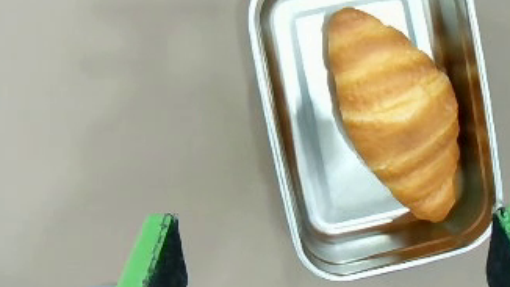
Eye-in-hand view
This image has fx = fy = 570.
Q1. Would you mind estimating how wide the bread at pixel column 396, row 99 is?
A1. That'd be about 6.7 cm.

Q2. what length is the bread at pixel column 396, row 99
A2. 12.9 cm or so.

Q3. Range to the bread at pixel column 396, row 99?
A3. The camera is 32.0 cm from the bread at pixel column 396, row 99.

